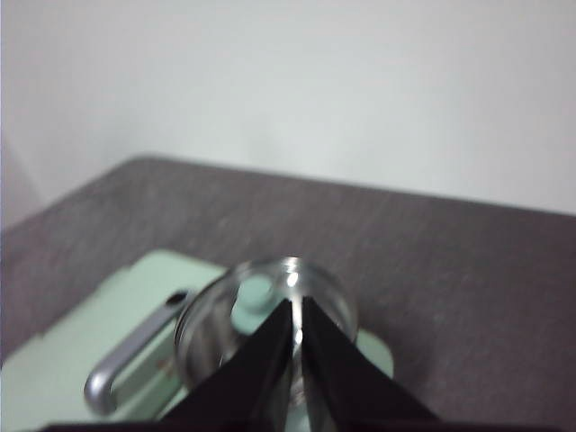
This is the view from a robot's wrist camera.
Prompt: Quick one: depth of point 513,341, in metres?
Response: It's roughly 0.47 m from the lens.

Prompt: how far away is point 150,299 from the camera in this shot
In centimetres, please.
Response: Looks like 48 cm.

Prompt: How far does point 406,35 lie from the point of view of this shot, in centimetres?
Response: I'd say 62 cm.

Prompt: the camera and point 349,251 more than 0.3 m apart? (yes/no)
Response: yes

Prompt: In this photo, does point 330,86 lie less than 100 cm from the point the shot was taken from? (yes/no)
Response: yes

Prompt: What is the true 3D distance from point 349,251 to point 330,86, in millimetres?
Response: The distance is about 299 mm.

